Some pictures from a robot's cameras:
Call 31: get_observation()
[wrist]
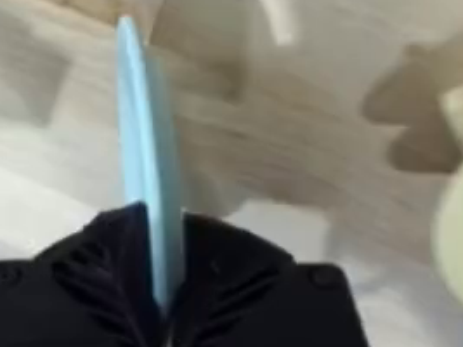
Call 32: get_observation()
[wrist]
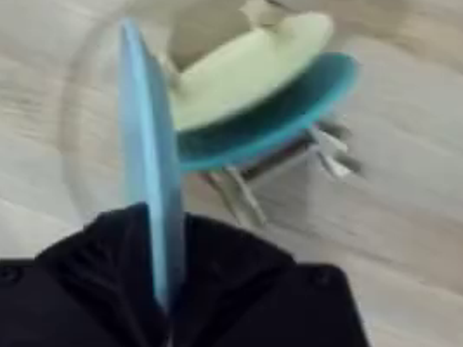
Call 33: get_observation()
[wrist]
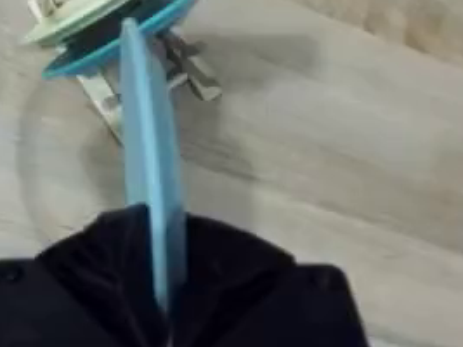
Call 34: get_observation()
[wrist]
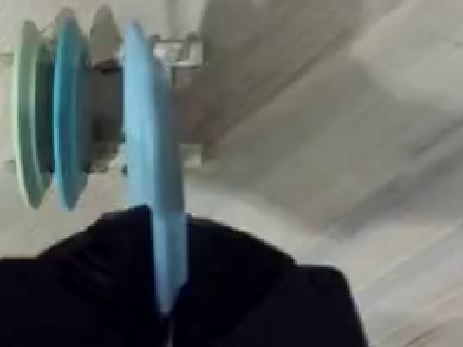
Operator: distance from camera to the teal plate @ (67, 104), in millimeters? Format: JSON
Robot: {"result_mm": 328}
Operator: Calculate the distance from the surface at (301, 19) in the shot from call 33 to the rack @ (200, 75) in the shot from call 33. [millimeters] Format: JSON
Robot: {"result_mm": 87}
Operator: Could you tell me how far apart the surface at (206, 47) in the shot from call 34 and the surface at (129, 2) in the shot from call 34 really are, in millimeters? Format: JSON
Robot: {"result_mm": 61}
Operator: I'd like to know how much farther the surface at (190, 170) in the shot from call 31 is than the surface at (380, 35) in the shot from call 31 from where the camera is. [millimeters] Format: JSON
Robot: {"result_mm": 43}
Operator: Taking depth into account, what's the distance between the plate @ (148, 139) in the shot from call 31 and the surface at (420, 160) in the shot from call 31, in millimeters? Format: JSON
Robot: {"result_mm": 135}
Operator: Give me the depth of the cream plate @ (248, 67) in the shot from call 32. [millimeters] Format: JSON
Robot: {"result_mm": 349}
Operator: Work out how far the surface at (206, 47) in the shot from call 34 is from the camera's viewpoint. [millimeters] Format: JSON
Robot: {"result_mm": 431}
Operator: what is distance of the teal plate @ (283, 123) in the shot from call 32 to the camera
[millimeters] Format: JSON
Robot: {"result_mm": 312}
